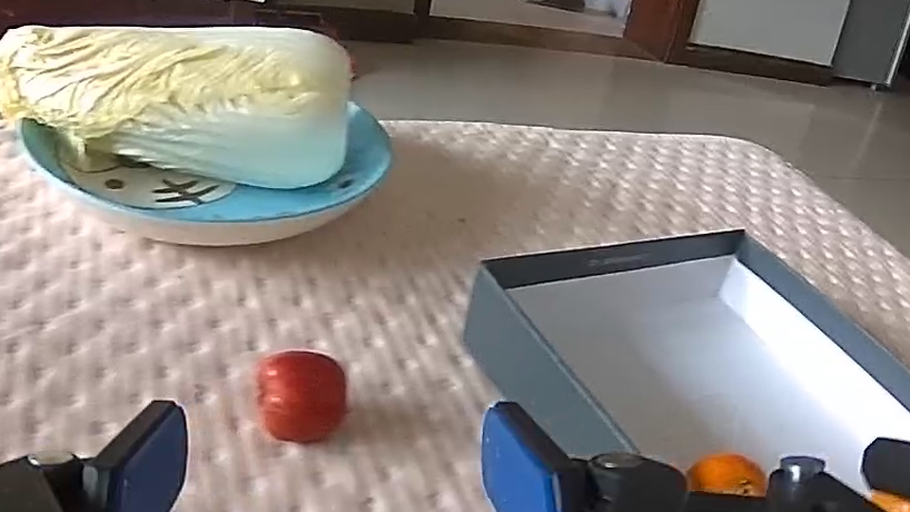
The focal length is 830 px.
What would you say the width of the red apple is (meters)?
Answer: 0.034
How far is the grey box seen at [573, 286] away from the napa cabbage seen at [172, 102] (meters)?
Answer: 0.214
